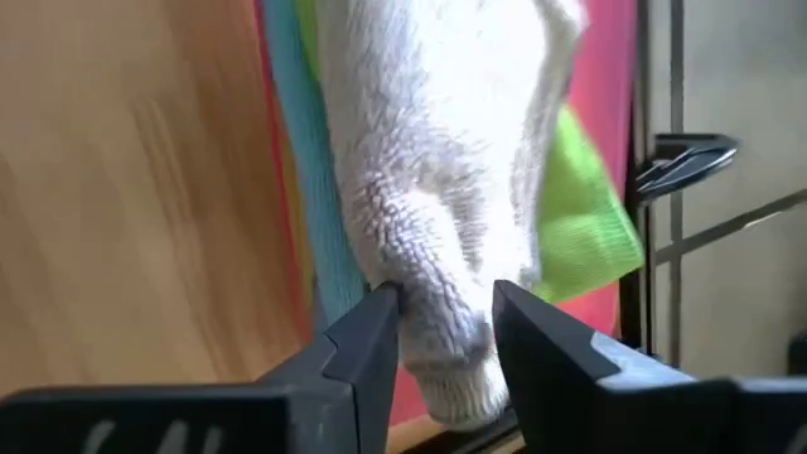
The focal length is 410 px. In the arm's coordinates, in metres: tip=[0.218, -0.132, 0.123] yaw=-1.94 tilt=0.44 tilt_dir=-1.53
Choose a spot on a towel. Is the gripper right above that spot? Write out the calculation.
Towel: at (434, 334)
Where the gripper would land: (448, 298)
Error right in the image ≈ -0.007 m
Error up in the image ≈ -0.008 m
Image right, in the arm's axes = (cos(yaw), sin(yaw)) = (cos(-1.94), sin(-1.94)) = (-0.361, -0.933)
Image up, in the arm's axes = (-sin(yaw), cos(yaw)) = (0.933, -0.361)
Move = error right * image right + error up * image up = -0.007 * (-0.361, -0.933) + (-0.008) * (0.933, -0.361) = (-0.005, 0.009) m
New position = tip + move = (0.218, -0.132) + (-0.005, 0.009) = (0.213, -0.123) m
Length of the move = sqrt((-0.005)^2 + 0.009^2) = 0.010 m
Lined up (within 0.02 m)? 0.010 < 0.02, so yes
